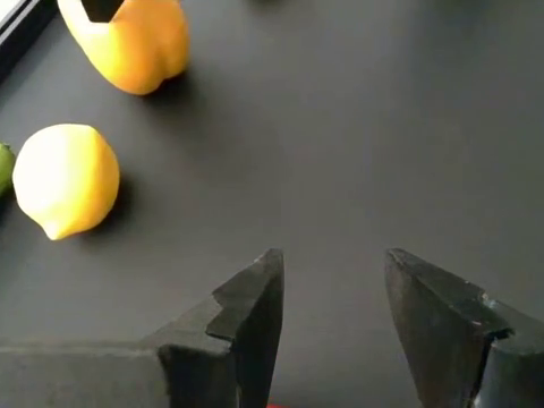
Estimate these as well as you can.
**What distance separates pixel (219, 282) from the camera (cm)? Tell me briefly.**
Close to 21.5 centimetres.

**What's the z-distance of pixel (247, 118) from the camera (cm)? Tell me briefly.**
Close to 27.0 centimetres.

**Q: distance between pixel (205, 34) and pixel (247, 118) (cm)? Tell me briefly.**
~10.6 centimetres

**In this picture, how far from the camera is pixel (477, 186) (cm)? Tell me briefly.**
Approximately 21.7 centimetres.

